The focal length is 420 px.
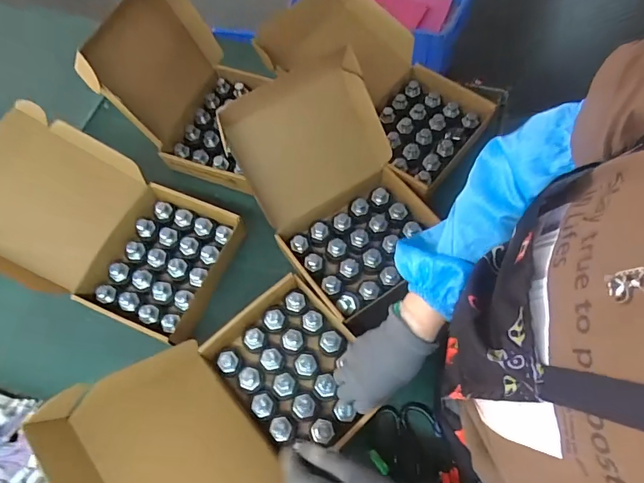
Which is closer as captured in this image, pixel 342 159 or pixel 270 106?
pixel 270 106

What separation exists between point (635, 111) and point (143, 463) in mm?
519

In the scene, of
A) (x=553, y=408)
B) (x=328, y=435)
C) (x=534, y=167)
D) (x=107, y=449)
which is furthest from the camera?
(x=328, y=435)

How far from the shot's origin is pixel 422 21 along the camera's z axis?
1678 mm

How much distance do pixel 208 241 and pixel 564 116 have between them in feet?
1.681

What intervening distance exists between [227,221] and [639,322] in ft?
1.857

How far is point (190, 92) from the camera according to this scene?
81.3cm

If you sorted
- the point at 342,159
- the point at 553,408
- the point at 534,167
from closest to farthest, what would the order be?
the point at 553,408 → the point at 534,167 → the point at 342,159

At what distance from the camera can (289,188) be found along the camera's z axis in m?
0.652

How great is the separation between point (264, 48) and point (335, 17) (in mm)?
145

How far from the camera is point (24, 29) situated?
118.8cm

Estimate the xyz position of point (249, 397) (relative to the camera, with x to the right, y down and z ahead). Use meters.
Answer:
(-0.100, 0.213, 0.576)

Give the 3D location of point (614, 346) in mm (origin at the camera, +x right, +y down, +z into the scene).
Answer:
(137, 49, 202)

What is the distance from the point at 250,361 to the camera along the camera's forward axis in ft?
2.018

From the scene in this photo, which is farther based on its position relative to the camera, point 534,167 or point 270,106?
point 270,106

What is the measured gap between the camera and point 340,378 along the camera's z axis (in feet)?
1.739

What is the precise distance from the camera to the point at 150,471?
0.431 m

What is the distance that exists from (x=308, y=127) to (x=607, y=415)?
0.514 metres

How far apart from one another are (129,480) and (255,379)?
0.195m

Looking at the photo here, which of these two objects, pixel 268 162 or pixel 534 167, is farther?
pixel 268 162

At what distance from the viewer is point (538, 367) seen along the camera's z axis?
0.827ft

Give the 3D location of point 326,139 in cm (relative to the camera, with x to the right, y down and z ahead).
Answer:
(0.7, -15.6, 64.3)

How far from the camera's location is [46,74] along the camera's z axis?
4.266 feet
